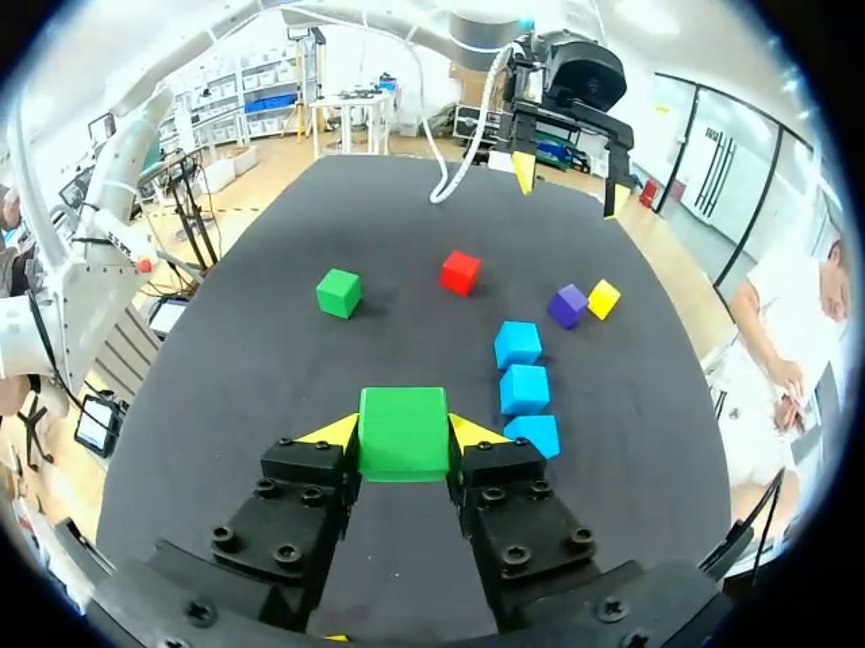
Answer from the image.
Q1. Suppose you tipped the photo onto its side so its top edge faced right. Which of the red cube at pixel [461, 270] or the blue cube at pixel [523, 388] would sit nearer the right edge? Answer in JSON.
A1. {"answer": "the red cube"}

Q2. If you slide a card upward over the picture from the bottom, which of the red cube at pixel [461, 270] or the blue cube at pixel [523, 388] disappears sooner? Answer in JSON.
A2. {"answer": "the blue cube"}

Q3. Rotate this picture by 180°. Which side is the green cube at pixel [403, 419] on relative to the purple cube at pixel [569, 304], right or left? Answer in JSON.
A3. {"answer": "right"}

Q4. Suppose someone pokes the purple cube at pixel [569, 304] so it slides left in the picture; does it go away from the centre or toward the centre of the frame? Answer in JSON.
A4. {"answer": "toward the centre"}

